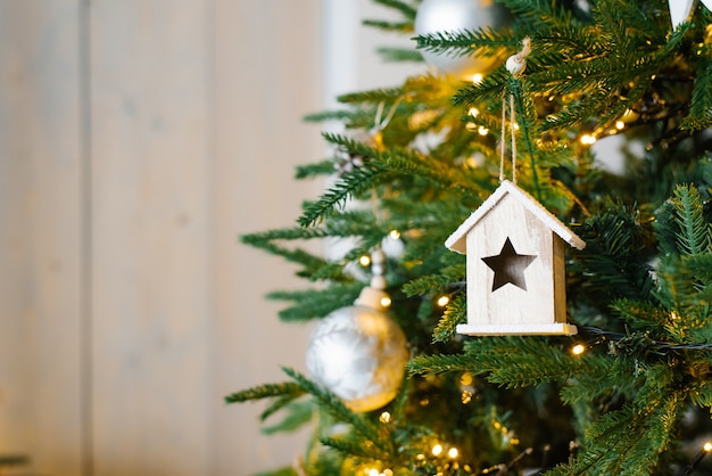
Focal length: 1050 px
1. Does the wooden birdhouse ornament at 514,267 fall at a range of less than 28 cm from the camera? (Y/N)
N
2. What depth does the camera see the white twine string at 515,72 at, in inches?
About 23.5 in.
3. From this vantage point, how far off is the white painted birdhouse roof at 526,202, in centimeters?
Around 60.7 cm.
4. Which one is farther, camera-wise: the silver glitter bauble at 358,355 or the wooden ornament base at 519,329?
It would be the silver glitter bauble.
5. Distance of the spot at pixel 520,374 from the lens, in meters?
Maybe 0.586 m.
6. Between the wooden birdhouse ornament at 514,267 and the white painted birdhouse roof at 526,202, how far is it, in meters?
Around 0.039 m.
